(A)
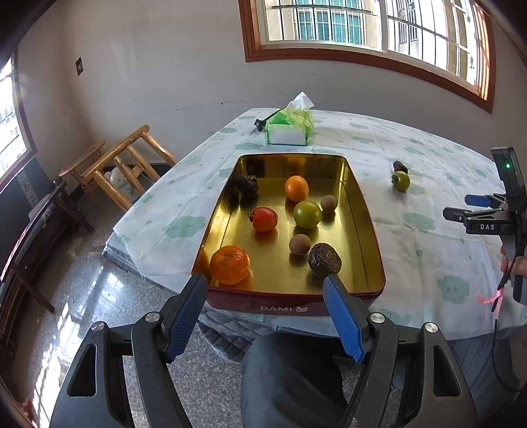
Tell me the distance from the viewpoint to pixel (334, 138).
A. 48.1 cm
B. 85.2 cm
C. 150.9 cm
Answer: A
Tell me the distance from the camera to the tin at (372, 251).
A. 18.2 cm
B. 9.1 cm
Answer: A
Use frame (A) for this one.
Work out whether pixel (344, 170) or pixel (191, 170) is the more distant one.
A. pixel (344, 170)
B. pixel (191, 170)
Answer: B
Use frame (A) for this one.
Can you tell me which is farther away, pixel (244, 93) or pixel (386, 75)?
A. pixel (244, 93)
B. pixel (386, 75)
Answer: A
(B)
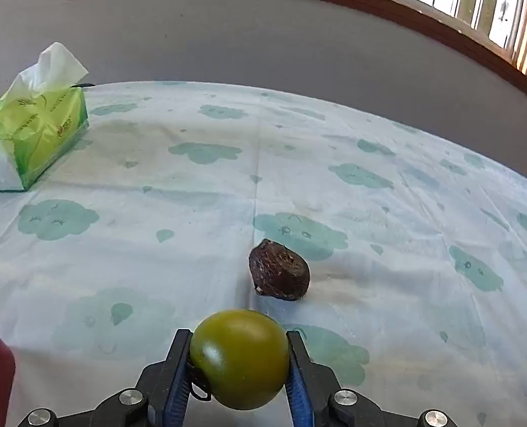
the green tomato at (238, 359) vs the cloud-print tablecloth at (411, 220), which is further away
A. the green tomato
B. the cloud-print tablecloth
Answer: B
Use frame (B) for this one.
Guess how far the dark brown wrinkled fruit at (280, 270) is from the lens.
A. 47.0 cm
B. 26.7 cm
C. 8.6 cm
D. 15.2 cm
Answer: D
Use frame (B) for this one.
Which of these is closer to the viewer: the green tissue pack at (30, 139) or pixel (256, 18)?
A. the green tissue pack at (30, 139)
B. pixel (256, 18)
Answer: A
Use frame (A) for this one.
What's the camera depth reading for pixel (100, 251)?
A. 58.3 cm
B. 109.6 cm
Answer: B
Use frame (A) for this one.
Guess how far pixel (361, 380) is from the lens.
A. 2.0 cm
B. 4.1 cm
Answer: B
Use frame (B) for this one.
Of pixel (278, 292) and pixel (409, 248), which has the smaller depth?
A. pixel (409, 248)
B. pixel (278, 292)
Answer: B
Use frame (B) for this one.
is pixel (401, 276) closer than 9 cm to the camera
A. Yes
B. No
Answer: B
